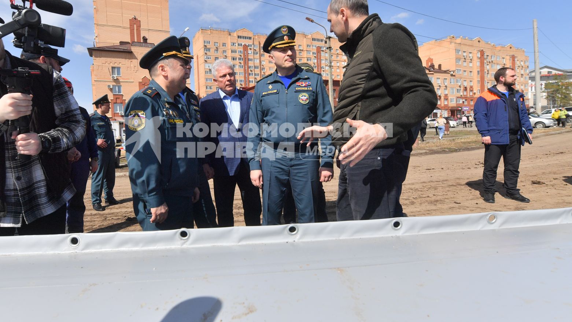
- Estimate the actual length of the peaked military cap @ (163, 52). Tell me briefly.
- Probably 0.28 m.
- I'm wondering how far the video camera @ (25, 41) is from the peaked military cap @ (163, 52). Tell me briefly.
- 0.78 m
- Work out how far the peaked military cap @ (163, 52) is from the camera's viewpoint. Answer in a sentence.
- That's 1.96 m.
